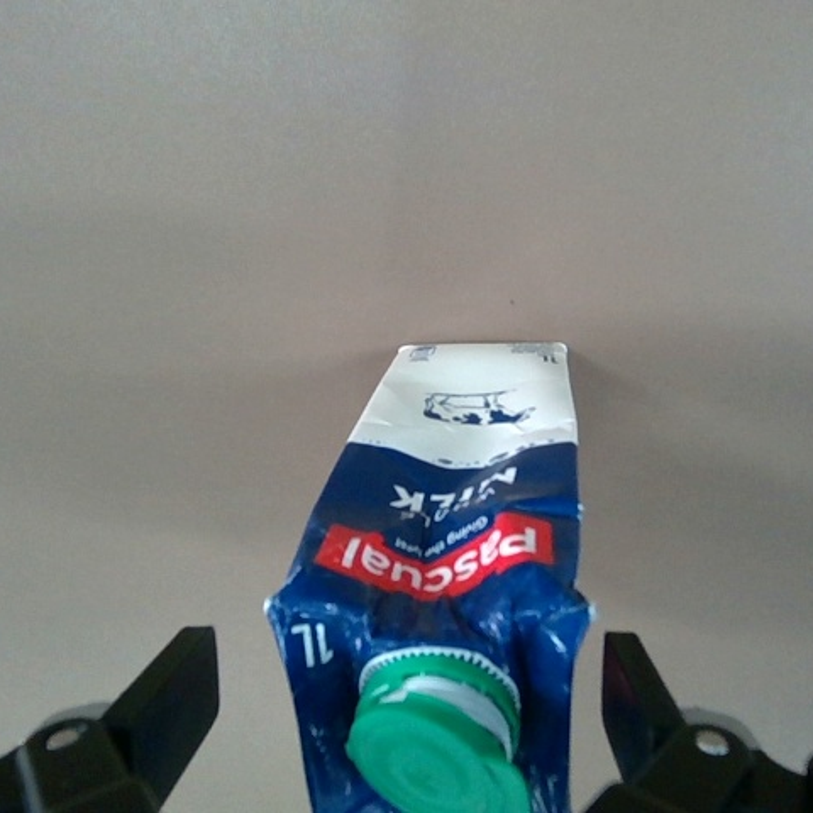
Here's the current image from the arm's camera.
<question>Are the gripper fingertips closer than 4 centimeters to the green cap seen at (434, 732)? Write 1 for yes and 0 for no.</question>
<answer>0</answer>
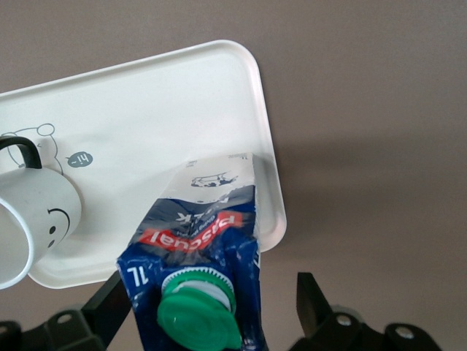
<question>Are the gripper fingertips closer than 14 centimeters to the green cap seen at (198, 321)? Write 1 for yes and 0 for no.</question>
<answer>1</answer>
